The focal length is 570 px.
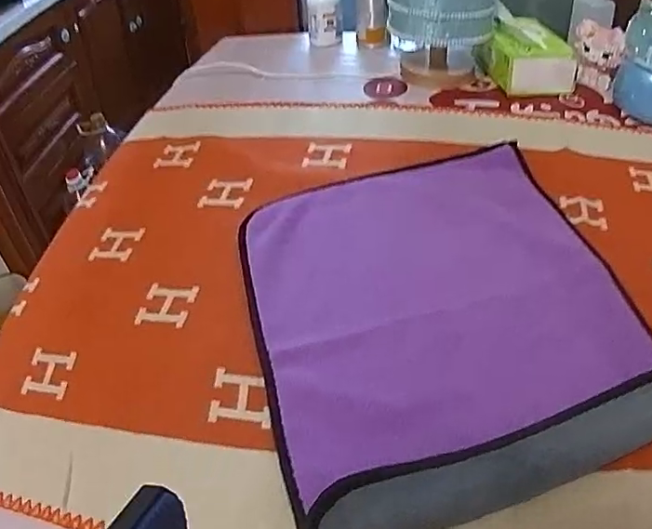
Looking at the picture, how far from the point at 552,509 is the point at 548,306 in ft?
0.55

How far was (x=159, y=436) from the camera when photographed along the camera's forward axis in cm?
37.6

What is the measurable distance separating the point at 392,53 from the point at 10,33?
1.10 m

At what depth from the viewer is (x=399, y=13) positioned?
0.66 m

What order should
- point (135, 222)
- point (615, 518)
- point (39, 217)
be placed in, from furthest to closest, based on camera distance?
point (39, 217) → point (135, 222) → point (615, 518)

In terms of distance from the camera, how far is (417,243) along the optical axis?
484mm

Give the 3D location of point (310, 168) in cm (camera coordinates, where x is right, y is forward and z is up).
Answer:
(-1.8, 58.8, 9.9)

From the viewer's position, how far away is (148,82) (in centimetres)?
207.1

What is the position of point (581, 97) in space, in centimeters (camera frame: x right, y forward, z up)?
(32.7, 67.9, 22.9)

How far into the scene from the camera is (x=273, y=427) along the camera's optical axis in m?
0.37

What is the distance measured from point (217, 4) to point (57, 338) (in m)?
0.68

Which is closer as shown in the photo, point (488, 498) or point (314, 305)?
point (488, 498)

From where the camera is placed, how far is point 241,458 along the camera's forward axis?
358mm

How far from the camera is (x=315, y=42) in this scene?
0.84m

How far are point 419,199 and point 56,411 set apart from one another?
14.34 inches

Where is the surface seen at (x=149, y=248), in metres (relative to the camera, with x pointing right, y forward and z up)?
(-0.166, 0.521, 0.017)

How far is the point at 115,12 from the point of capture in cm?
178.0

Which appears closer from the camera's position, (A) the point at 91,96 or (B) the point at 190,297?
(B) the point at 190,297

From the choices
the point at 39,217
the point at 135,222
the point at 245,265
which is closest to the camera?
the point at 245,265

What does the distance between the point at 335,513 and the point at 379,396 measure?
0.310ft

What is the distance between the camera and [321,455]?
0.35 m

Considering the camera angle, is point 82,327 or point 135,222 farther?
point 135,222

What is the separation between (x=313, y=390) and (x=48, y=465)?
20.6cm
